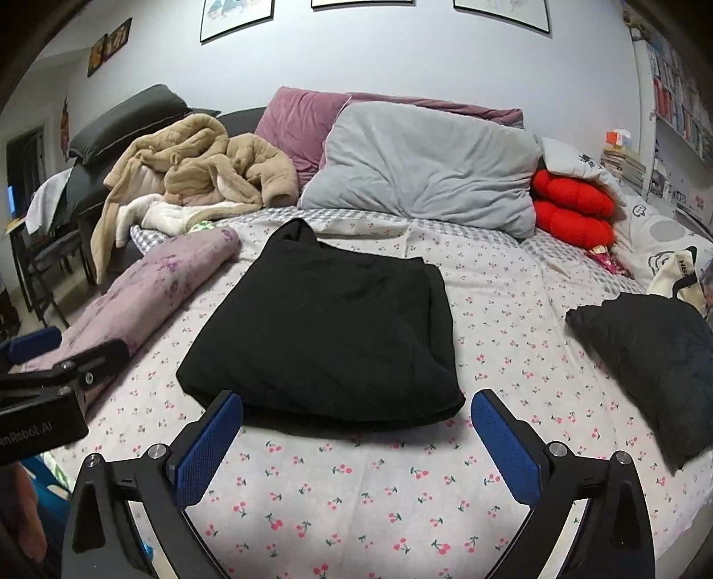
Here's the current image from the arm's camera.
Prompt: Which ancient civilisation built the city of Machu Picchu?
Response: Machu Picchu was built by the Inca civilisation.

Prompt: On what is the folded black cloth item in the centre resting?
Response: The folded black cloth item is resting on the bed.

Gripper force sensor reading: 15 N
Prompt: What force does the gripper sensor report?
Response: 15 N

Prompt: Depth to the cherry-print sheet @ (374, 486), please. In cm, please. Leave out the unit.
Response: 22.8

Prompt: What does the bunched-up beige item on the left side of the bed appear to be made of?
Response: It appears to be made of a soft, fleecy fabric.

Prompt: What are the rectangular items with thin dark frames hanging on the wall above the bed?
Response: Framed pictures

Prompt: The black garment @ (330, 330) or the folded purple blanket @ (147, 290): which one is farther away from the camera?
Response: folded purple blanket

